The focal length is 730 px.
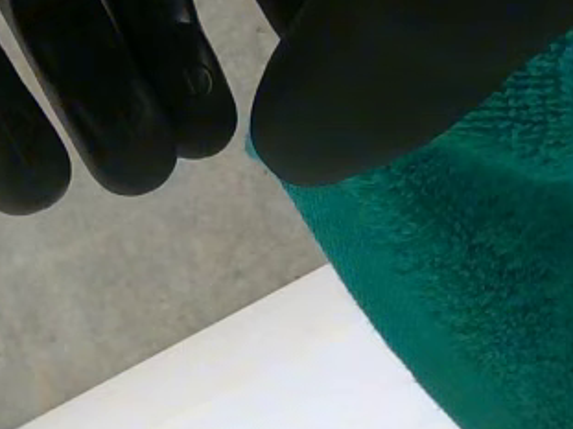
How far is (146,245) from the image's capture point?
630mm

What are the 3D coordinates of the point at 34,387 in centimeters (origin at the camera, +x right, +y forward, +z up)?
(-22.6, 62.9, -15.5)

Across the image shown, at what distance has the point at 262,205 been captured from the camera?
64.2cm

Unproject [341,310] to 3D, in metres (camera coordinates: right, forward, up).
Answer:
(0.038, 0.523, -0.068)

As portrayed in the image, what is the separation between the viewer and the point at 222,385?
49.7cm

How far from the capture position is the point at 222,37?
2.027ft

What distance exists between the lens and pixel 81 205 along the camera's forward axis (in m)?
0.616

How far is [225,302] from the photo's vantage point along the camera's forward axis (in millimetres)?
646

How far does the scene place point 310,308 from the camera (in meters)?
0.559

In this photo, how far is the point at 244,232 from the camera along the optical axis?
64.2cm

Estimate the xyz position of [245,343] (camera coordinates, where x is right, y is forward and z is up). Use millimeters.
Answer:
(-32, 554, -98)

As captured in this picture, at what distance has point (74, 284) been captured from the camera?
624mm
